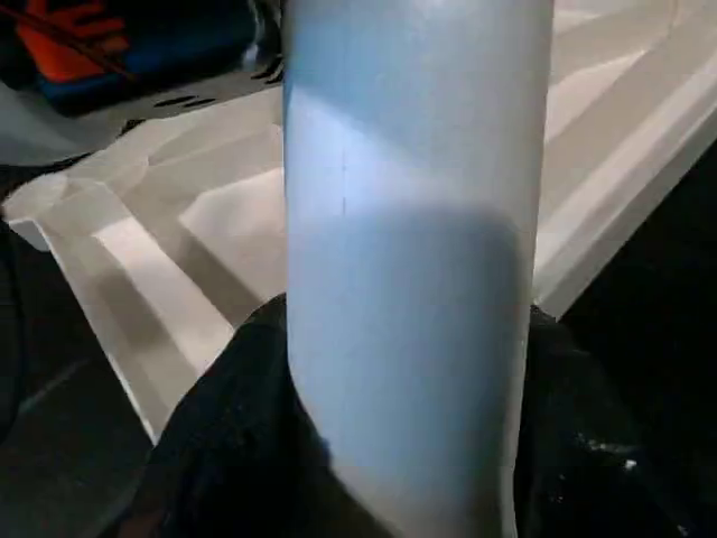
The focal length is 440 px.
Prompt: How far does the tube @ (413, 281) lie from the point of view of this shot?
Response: Estimated at 6.5 centimeters.

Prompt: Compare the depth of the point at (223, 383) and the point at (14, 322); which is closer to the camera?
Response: Pretty sure it's the point at (223, 383).

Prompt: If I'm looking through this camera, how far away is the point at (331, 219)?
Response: 6.7 centimeters.

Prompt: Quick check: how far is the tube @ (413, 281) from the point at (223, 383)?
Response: Around 3.4 centimeters, point to point.

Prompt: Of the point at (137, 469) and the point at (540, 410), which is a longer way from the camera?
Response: Probably the point at (137, 469).

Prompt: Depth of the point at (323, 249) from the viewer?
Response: It's 6.8 centimeters away.

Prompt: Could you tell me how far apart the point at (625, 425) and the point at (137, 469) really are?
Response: 23.7 centimeters

